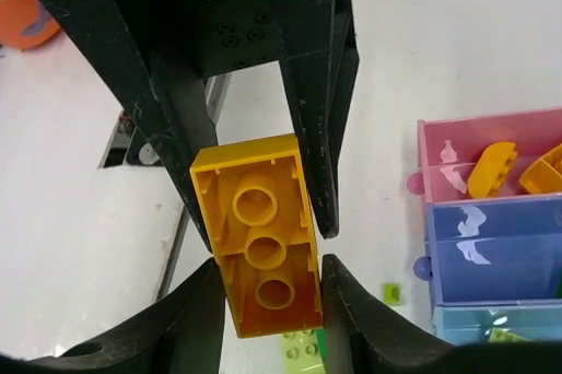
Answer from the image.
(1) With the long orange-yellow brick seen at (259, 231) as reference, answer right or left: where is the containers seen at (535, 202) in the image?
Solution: right
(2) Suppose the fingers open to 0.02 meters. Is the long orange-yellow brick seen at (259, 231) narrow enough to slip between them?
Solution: no
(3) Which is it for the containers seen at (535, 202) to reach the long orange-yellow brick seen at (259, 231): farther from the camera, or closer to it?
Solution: closer
